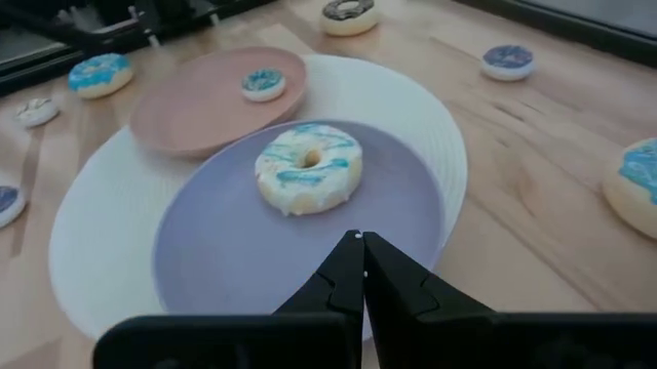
Q: A tool is carried from the white donut @ <318, 185> straight over to the blue iced donut @ <101, 75>. Does it head left or right in the picture?
[A] left
[B] right
A: A
Q: If my eyes are on the blue iced donut @ <101, 75> and I'm where the camera is, should I glance left or right to spot the white donut @ <318, 185>?
[A] right
[B] left
A: A
